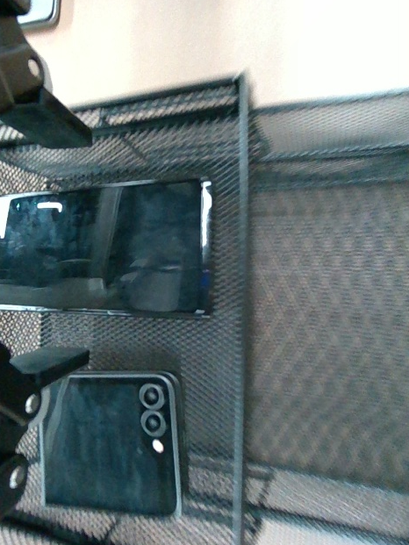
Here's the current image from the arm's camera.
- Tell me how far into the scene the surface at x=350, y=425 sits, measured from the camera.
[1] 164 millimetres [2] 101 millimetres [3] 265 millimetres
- 3
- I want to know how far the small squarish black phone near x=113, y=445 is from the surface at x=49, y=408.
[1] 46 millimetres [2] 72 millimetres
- 1
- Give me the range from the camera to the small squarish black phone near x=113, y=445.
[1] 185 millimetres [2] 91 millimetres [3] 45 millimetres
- 1
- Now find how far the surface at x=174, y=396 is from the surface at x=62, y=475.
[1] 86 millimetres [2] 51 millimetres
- 1
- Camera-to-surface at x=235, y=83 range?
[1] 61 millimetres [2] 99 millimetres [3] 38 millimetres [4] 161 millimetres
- 4
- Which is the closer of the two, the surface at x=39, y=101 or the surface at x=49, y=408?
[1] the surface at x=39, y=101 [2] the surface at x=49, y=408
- 1
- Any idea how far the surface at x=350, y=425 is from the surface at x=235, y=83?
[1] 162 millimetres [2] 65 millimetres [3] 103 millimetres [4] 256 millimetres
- 4
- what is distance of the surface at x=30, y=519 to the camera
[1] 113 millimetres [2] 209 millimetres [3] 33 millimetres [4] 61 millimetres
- 2
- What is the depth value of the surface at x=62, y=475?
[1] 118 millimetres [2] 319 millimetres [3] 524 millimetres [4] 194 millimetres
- 4
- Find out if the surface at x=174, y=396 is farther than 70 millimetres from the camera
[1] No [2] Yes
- 2
